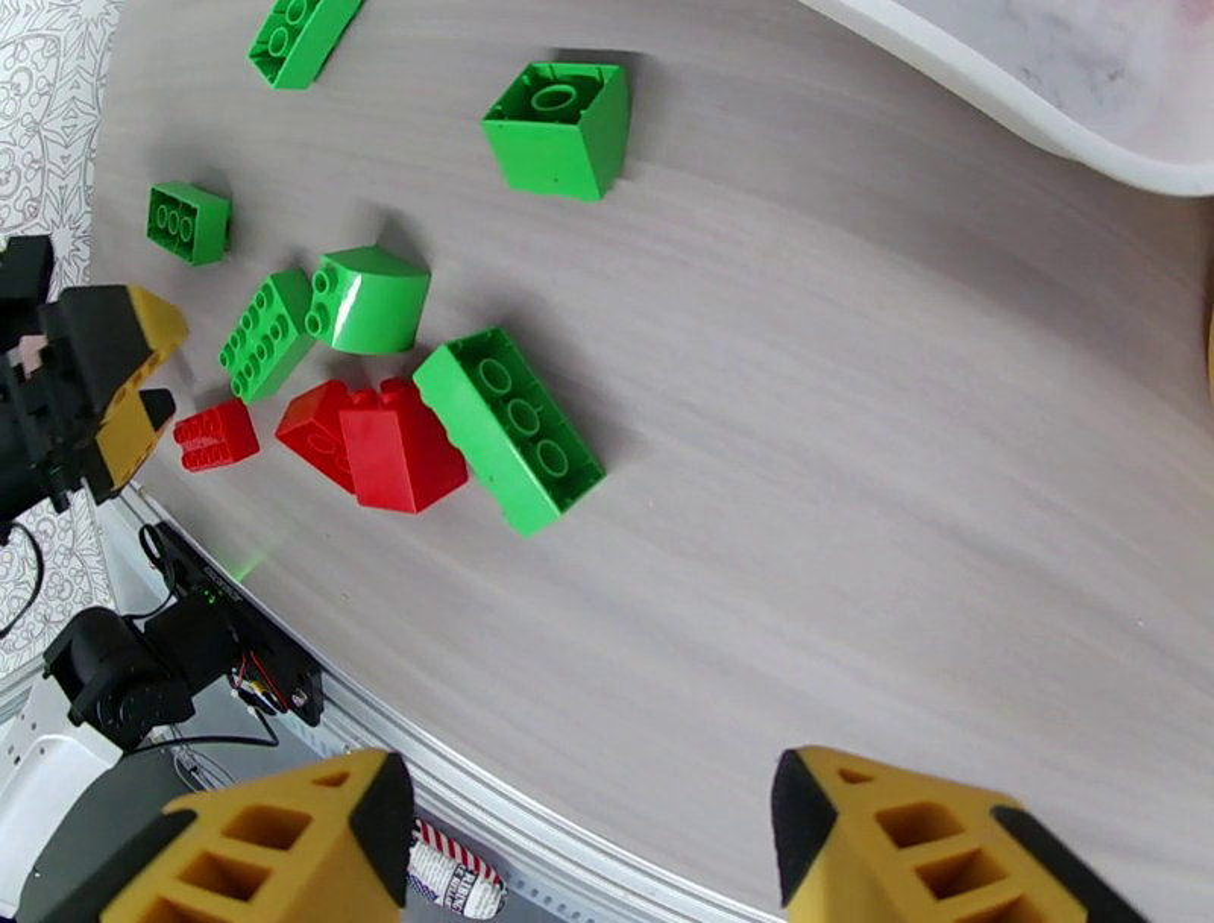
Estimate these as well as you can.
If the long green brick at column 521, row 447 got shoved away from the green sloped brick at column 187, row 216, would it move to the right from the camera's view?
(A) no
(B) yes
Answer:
(B) yes
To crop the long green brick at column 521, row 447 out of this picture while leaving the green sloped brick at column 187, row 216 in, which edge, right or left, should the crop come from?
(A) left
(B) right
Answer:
(B) right
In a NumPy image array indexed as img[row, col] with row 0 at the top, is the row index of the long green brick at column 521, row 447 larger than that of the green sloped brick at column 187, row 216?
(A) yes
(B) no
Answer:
(A) yes
